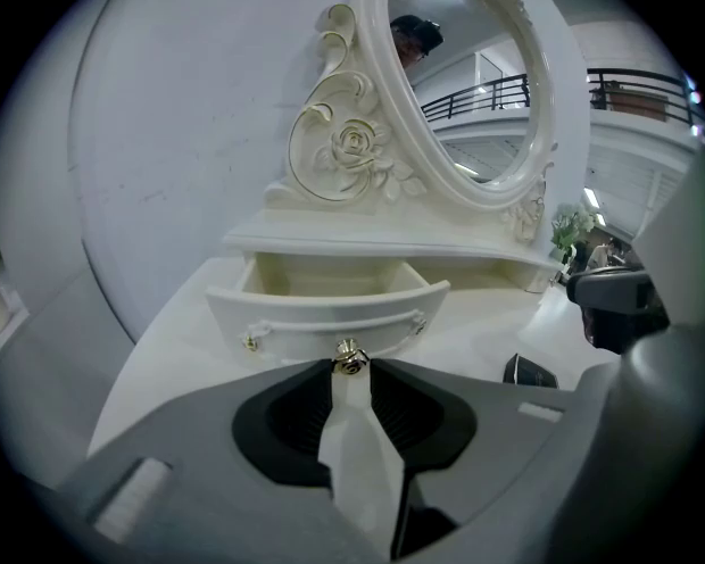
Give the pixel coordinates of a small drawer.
(330,312)
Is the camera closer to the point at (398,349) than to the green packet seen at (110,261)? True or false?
I can't see the green packet here.
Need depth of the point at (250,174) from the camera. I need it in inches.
That's 9.0 inches.
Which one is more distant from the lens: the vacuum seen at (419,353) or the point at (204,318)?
I don't see the vacuum anywhere in the frame.
